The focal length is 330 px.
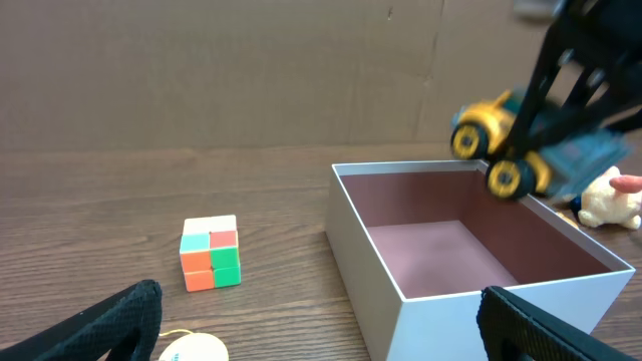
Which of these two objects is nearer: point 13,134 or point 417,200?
point 417,200

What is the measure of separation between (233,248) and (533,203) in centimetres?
29.6

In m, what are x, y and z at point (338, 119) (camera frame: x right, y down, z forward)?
(0.030, -0.118, 0.623)

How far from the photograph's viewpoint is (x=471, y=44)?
0.61 metres

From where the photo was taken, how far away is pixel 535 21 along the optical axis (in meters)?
0.24

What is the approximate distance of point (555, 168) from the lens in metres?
0.21

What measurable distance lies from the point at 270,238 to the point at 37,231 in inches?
10.33

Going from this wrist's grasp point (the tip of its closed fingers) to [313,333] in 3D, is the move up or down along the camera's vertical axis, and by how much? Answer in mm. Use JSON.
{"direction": "down", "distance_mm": 96}

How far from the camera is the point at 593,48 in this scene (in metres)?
0.17

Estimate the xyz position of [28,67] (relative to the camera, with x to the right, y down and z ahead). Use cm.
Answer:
(-42.9, -16.7, 47.1)

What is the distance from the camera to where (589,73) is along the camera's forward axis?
0.596 feet

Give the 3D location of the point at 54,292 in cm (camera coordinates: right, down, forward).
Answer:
(-24.4, 10.1, 29.4)

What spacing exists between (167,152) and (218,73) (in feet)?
0.53

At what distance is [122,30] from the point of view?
1.555 ft

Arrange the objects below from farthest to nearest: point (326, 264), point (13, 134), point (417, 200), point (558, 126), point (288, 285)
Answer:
point (13, 134) → point (417, 200) → point (326, 264) → point (288, 285) → point (558, 126)

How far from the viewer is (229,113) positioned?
0.57 metres

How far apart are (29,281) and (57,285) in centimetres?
2.8

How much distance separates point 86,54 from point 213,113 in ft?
0.64

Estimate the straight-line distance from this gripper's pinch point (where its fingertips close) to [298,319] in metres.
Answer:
0.21

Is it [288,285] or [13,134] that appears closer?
[288,285]

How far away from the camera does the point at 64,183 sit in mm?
454

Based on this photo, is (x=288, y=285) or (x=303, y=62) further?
(x=303, y=62)

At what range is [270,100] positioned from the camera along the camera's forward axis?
0.58 metres

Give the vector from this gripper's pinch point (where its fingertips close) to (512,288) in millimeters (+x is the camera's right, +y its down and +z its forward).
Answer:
(132, 40, 129)

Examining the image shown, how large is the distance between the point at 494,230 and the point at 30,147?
2.299 feet

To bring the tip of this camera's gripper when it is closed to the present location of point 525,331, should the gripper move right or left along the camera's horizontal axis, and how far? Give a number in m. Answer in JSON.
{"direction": "right", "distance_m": 0.047}

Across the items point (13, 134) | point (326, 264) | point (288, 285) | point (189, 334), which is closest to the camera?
point (189, 334)
